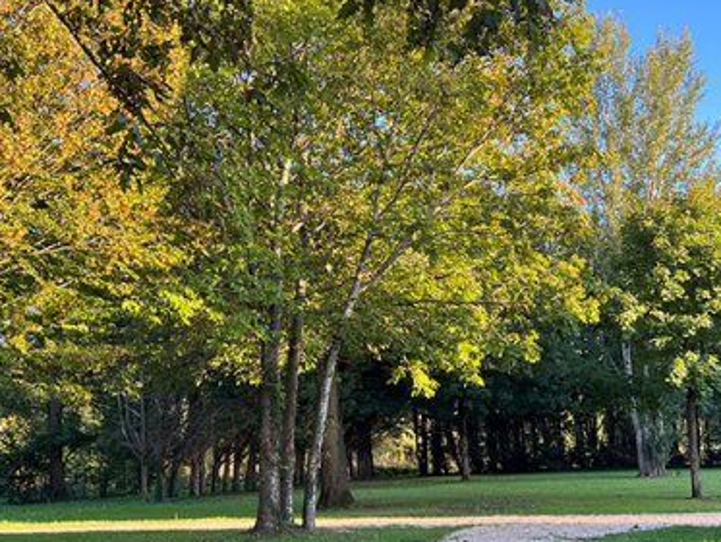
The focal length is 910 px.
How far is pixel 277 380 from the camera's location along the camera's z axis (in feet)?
55.8

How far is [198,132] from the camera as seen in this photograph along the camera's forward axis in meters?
5.87

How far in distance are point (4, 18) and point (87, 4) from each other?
7461 mm

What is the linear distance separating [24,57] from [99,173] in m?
1.76

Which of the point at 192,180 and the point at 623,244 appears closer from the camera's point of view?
the point at 192,180

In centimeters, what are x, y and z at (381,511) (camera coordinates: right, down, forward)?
(55, 605, 2308)

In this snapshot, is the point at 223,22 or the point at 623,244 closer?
the point at 223,22

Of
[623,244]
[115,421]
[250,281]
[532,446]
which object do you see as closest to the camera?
[250,281]

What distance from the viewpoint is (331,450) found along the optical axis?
2645 centimetres

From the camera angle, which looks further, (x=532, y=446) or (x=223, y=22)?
(x=532, y=446)

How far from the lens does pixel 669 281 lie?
21.0 m

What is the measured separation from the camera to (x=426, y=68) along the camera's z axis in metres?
14.6

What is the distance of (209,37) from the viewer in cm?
524

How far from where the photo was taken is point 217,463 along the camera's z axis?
1883 inches

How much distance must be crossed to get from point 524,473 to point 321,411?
37.9 m

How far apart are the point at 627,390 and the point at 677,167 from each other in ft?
39.7

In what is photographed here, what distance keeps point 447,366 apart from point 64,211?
8798 mm

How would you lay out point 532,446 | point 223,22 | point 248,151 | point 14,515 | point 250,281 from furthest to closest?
1. point 532,446
2. point 14,515
3. point 250,281
4. point 248,151
5. point 223,22

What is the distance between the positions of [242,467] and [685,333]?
40802 mm

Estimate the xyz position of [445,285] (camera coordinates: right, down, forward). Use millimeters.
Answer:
(1692, 283, 17960)

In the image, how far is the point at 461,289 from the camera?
1779 cm

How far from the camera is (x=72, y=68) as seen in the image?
1264 centimetres

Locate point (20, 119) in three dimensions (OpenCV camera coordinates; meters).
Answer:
(-4.26, -1.91, 11.64)
